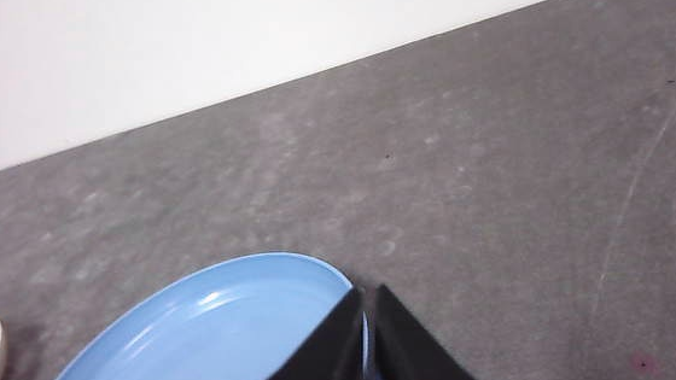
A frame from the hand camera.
| the blue plate at pixel (x=200, y=370) side relative to gripper (left/right) | Left |
| the blue plate at pixel (x=200, y=370) vert. offset from the gripper's centerline, wrist cam | Down 15.1 centimeters |
| axial distance tip to the blue plate at pixel (x=200, y=370) | 15.3 centimeters |
